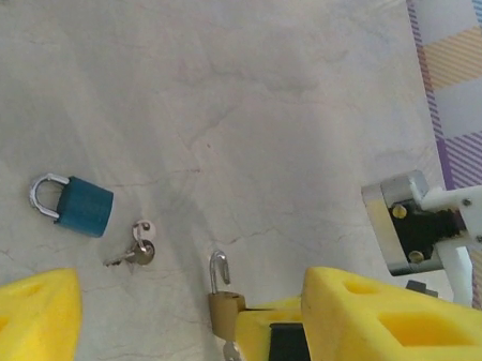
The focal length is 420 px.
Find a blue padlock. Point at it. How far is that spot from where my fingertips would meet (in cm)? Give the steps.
Where the fingertips would meet: at (191, 291), depth ~ 9.3 cm
Blue padlock: at (85, 205), depth ~ 20.6 cm
Forward = object depth - fingertip depth = 20.6 - 9.3 = 11.3 cm
Right of the fingertips ~ -5.1 cm
Down from the fingertips ~ 0.1 cm
Straight-line distance = sqrt(forward**2 + right**2 + down**2) = sqrt(11.3**2 + (-5.1)**2 + 0.1**2) = 12.4 cm
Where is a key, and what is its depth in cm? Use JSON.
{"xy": [137, 256], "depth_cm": 23.0}
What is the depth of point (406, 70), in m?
0.605
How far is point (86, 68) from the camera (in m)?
0.240
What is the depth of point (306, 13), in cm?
44.0
